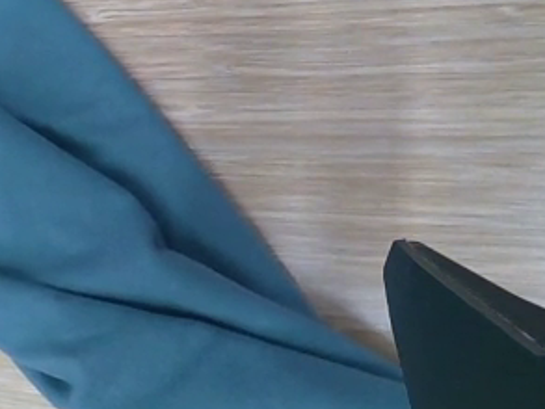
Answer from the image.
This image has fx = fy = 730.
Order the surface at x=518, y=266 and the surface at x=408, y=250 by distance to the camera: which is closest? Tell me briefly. The nearer one is the surface at x=408, y=250.
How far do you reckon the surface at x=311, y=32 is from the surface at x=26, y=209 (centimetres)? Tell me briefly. Best guess: 12.9cm.
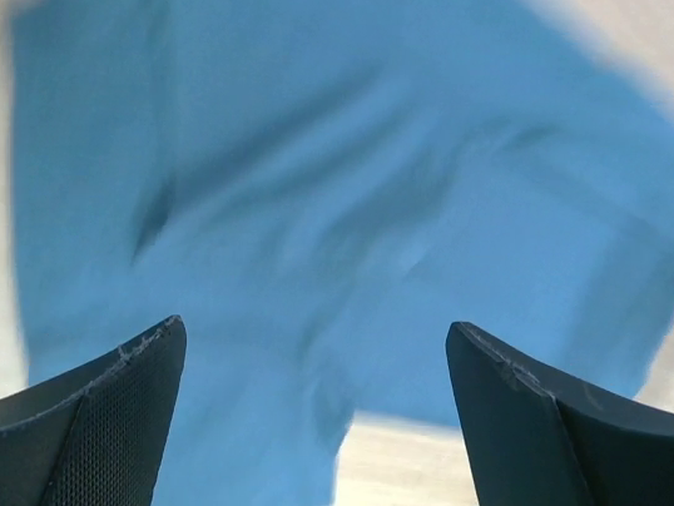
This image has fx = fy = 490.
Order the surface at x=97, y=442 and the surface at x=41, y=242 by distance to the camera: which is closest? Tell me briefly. The nearer one is the surface at x=97, y=442.
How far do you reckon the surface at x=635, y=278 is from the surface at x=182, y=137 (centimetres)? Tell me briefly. Best guess: 45.5cm.
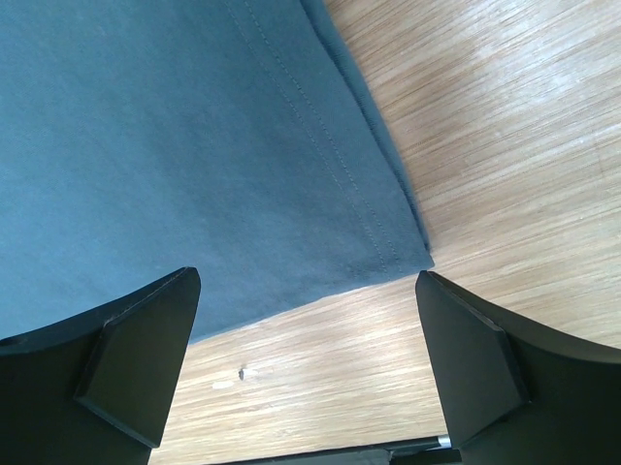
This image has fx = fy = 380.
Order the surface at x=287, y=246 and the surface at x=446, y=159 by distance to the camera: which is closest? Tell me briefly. The nearer one is the surface at x=446, y=159.
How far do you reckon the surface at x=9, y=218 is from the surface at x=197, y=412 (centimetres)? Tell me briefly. Best guess: 18.2cm.
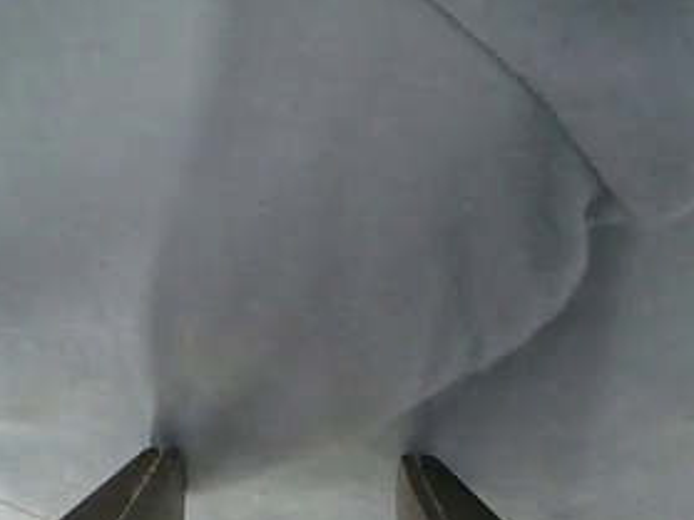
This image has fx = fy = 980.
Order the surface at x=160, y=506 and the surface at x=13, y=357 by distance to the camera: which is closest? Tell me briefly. The nearer one is the surface at x=160, y=506.
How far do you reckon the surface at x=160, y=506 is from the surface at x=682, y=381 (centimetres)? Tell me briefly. Best guess: 7.1cm.
